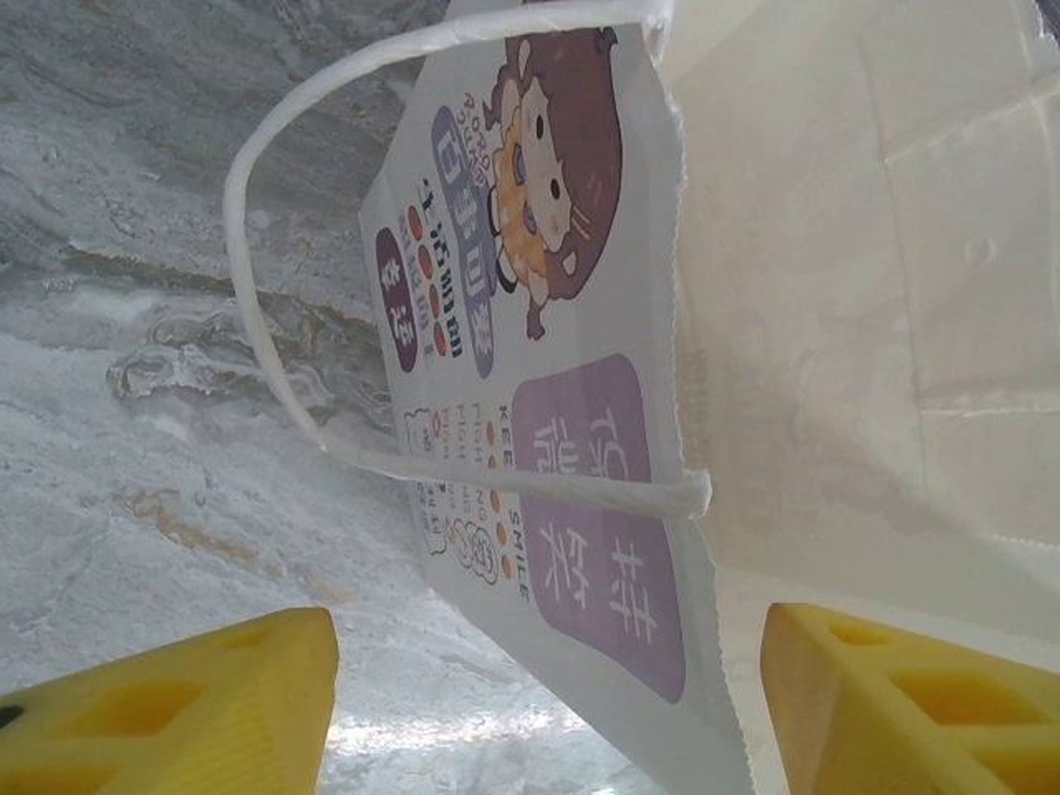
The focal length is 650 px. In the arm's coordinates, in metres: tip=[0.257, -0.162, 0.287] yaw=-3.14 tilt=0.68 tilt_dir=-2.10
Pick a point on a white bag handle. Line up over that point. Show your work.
White bag handle: at (668, 501)
Going straight down, the gripper lands at: (350, 526)
Error right in the image ≈ 0.019 m
Error up in the image ≈ 0.020 m
Image right, in the arm's axes = (cos(yaw), sin(yaw)) = (cos(-3.14), sin(-3.14)) = (-1.000, -0.002)
Image up, in the arm's axes = (-sin(yaw), cos(yaw)) = (0.002, -1.000)
Move = error right · image right + error up · image up = 0.019 · (-1.000, -0.002) + 0.020 · (0.002, -1.000) = (-0.019, -0.020) m
Target = tip + move = (0.257, -0.162) + (-0.019, -0.020) = (0.238, -0.182) m
Length of the move = √((-0.019)² + (-0.020)²) = 0.028 m
Lined up before the move (within 0.02 m)? 0.028 ≥ 0.02, so no
